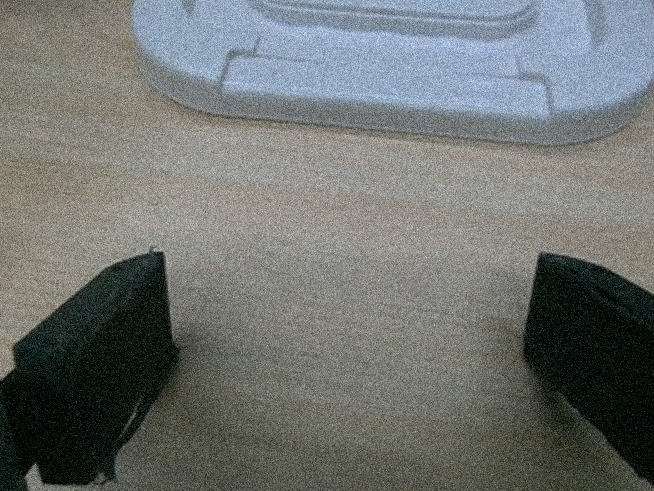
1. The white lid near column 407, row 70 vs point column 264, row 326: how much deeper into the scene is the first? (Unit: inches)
roughly 1.1 inches
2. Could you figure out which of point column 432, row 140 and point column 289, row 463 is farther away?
point column 432, row 140
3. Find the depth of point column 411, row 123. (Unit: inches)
roughly 5.1 inches
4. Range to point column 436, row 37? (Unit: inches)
roughly 5.7 inches
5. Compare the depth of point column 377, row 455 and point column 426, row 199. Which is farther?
point column 426, row 199
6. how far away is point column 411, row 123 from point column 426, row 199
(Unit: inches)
roughly 0.9 inches
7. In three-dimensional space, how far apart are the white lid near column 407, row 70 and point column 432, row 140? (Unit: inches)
roughly 0.8 inches
